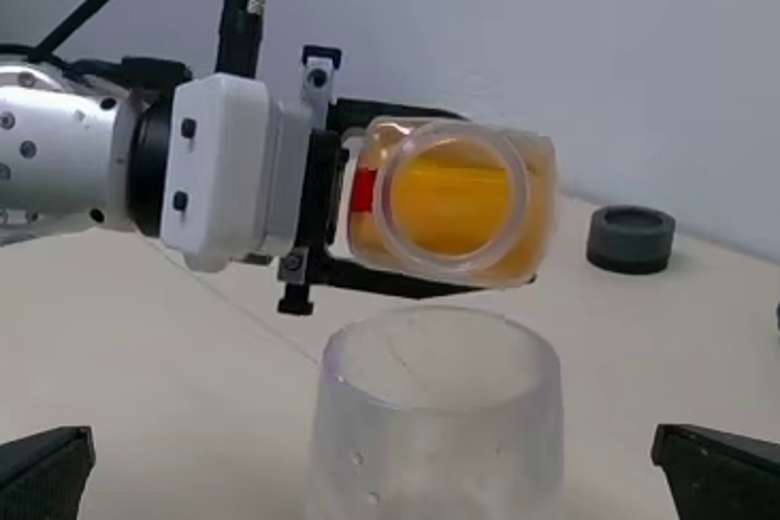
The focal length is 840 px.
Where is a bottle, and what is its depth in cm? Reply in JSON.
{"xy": [450, 197], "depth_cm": 23.2}
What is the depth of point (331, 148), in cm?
25.6
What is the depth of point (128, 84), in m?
0.279
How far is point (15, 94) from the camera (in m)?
0.271
